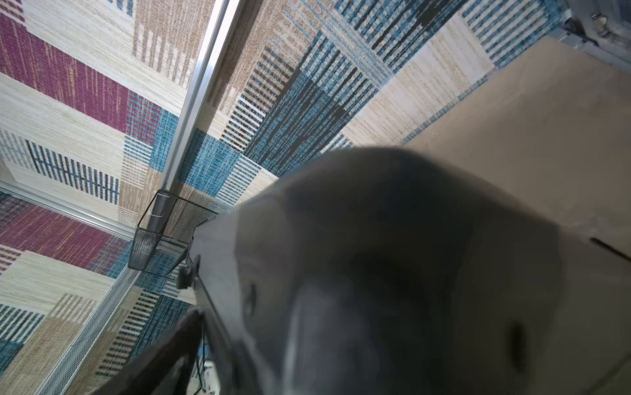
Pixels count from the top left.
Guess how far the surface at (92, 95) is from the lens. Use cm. 47.5
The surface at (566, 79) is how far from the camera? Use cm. 25.9
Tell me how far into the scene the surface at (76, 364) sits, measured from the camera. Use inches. 25.7
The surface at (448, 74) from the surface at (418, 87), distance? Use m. 0.047
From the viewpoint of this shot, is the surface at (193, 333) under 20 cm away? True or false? true
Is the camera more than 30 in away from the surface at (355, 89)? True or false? false
